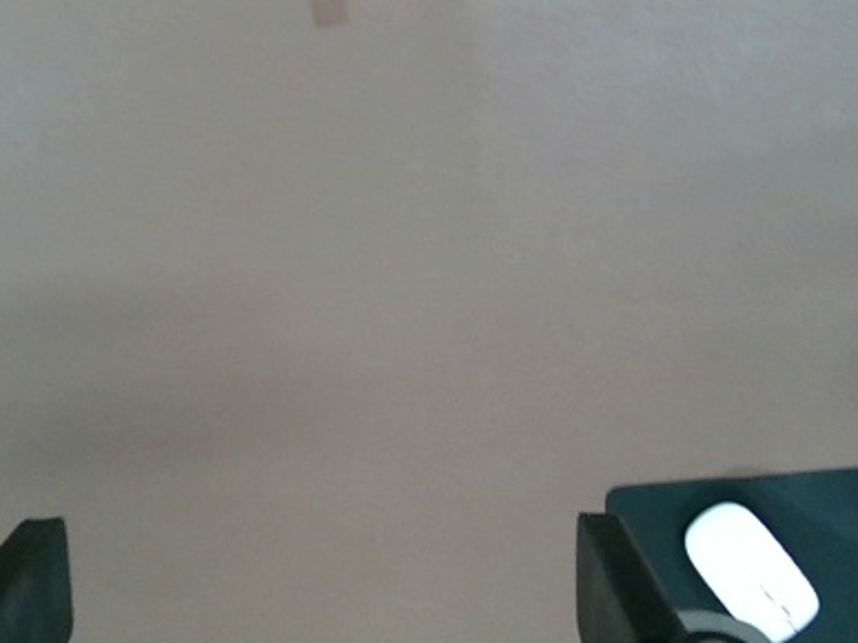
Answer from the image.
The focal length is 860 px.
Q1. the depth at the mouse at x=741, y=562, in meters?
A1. About 0.602 meters from the camera.

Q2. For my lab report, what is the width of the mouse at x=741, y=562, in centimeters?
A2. roughly 5.6 centimeters

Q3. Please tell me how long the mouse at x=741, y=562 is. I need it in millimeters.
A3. About 113 millimeters.

